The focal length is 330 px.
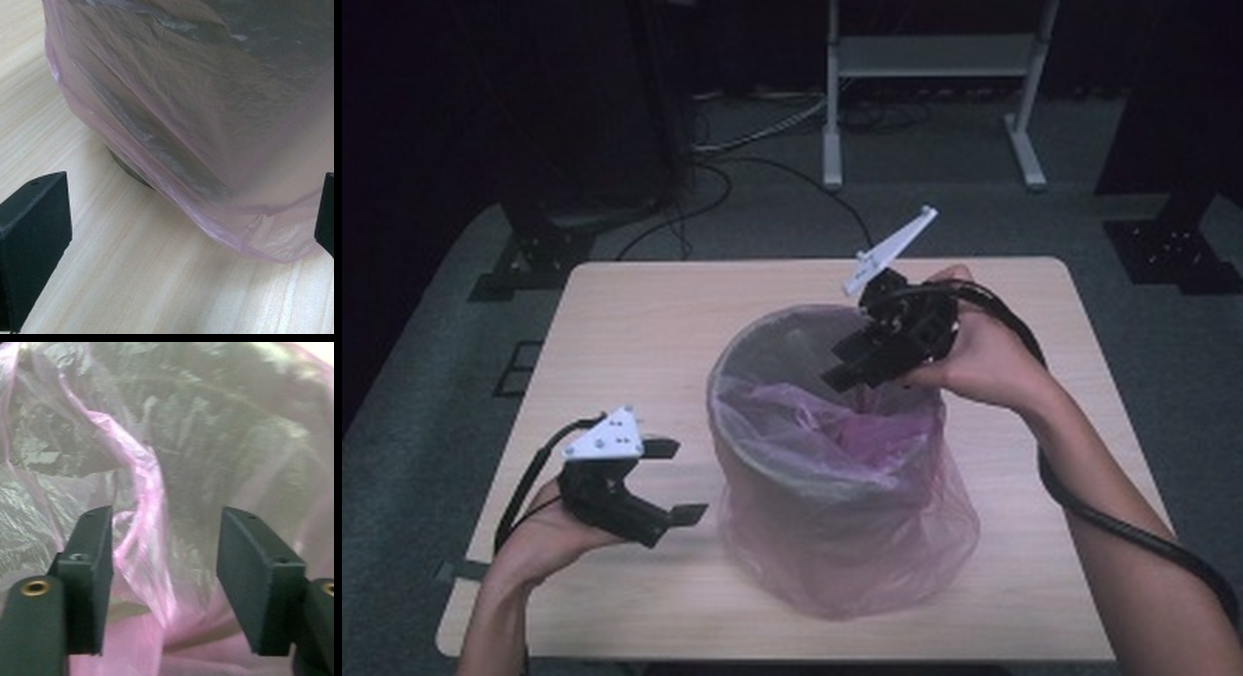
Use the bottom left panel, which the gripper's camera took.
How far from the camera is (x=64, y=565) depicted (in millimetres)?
70

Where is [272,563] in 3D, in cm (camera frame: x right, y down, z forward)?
(2.3, 1.2, 7.5)

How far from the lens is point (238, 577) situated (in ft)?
0.303

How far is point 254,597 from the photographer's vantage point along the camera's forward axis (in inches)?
3.26

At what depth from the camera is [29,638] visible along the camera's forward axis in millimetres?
52

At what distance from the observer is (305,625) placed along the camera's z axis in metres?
0.072

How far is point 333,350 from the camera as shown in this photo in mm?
410

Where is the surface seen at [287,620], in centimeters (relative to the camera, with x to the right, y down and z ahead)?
(2.7, 2.5, 7.8)

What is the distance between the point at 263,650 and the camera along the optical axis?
0.261ft

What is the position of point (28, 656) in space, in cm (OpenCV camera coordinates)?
(-2.1, 2.3, 4.9)

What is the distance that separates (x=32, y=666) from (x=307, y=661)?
0.056 meters

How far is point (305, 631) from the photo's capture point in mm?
73

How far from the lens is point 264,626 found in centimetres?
7.8
